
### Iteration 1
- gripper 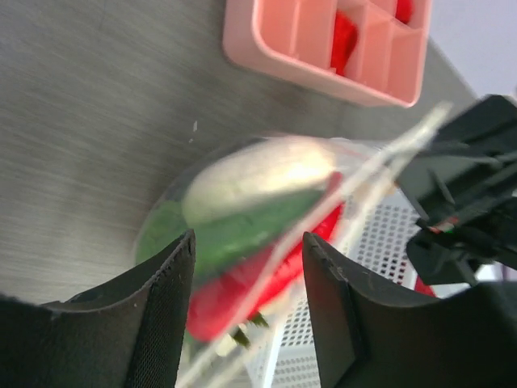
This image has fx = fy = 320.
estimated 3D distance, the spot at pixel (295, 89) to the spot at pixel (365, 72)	11.2 cm.
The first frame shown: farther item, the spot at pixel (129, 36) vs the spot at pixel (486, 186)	The spot at pixel (129, 36).
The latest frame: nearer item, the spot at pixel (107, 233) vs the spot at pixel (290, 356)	The spot at pixel (107, 233).

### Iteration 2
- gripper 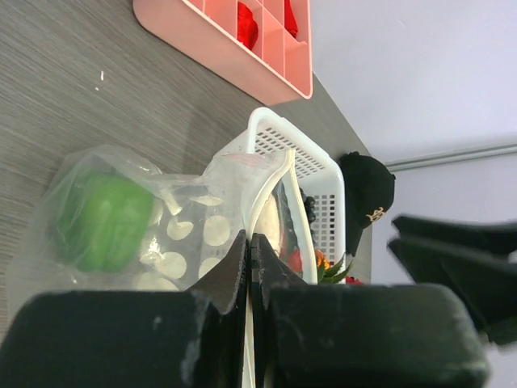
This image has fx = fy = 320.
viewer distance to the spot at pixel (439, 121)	86.5 cm.
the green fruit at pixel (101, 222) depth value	27.3 cm.

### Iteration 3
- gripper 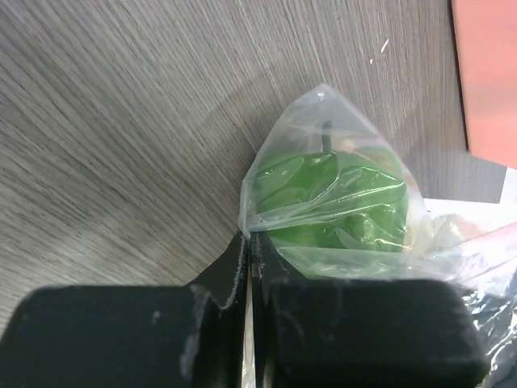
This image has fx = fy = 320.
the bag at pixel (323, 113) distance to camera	19.7 cm.
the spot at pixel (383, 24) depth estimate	21.8 cm.
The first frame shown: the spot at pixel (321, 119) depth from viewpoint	48.7 cm.
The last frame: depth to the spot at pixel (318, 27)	18.0 cm.
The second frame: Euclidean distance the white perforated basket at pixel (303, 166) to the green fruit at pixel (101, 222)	33.0 cm.
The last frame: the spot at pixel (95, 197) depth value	13.1 cm.
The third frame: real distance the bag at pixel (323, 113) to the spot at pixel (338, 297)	17.8 cm.
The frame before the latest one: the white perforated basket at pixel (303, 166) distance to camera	51.8 cm.
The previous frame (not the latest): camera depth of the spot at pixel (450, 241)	25.5 cm.
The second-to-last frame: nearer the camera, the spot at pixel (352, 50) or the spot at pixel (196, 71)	The spot at pixel (196, 71).
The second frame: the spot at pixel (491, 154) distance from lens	90.2 cm.
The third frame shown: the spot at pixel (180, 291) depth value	3.4 cm.
